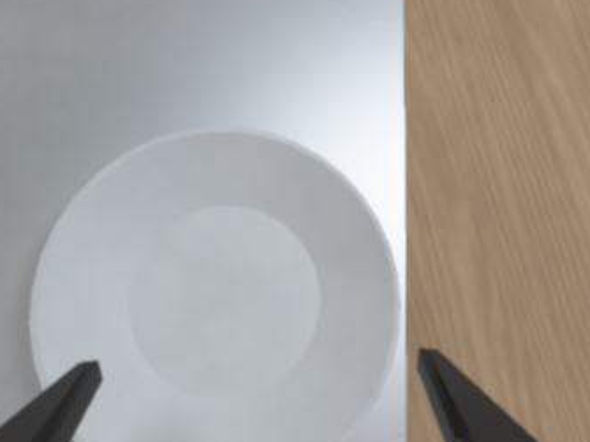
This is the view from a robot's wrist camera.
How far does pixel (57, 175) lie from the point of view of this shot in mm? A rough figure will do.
Roughly 239 millimeters

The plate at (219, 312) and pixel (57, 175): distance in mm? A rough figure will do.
Roughly 111 millimeters

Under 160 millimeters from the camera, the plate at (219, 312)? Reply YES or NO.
NO

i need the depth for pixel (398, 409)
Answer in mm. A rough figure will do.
Roughly 246 millimeters

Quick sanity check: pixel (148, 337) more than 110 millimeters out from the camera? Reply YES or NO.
YES

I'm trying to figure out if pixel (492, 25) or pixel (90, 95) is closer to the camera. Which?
Pixel (90, 95)

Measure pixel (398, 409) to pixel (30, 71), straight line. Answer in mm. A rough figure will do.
Roughly 270 millimeters

